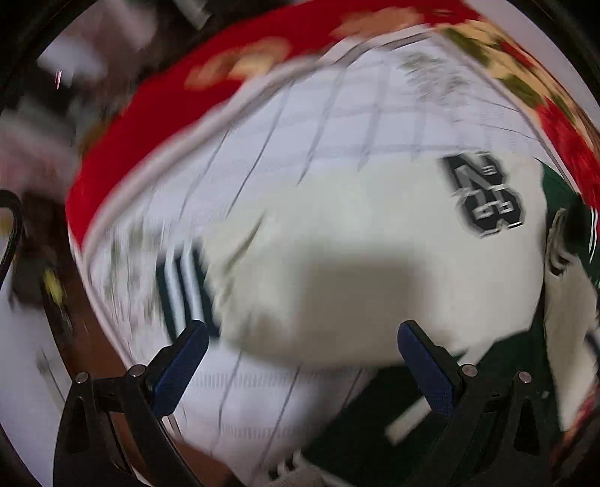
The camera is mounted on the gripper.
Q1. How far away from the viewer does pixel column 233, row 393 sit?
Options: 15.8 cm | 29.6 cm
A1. 15.8 cm

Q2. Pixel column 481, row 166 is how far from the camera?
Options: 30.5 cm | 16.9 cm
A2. 16.9 cm

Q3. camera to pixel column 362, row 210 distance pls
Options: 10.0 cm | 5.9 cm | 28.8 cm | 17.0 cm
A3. 17.0 cm

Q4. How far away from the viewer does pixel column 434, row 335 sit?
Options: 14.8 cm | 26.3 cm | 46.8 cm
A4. 14.8 cm

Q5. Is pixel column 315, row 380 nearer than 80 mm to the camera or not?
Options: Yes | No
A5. No

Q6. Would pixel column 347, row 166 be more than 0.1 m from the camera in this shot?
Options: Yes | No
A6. Yes

